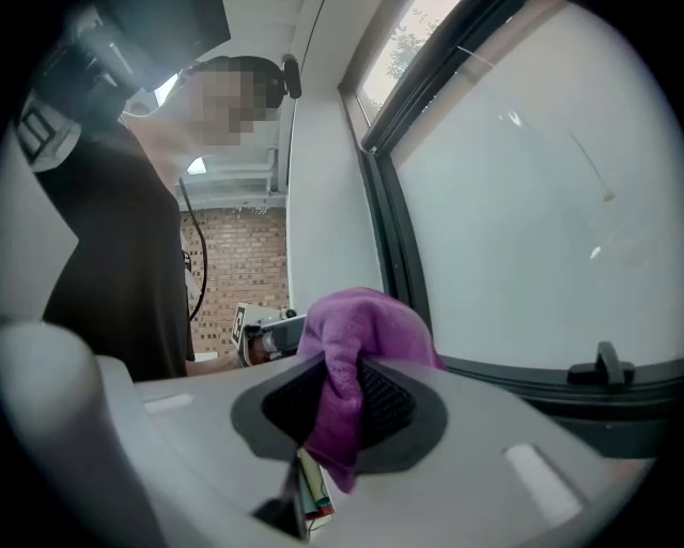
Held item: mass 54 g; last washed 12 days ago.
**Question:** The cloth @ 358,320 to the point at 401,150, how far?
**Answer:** They're about 65.7 centimeters apart.

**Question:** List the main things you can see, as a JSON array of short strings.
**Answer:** ["purple cloth", "person in dark top", "window", "wall", "gripper"]

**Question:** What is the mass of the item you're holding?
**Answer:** 54 g

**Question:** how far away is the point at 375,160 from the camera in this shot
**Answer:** About 52.2 centimeters from the camera.

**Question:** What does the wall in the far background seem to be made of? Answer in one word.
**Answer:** Brick

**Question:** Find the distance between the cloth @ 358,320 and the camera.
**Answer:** The cloth @ 358,320 sits about 9.9 centimeters away.

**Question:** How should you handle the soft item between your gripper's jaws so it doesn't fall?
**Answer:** Keep a firm, steady grip.

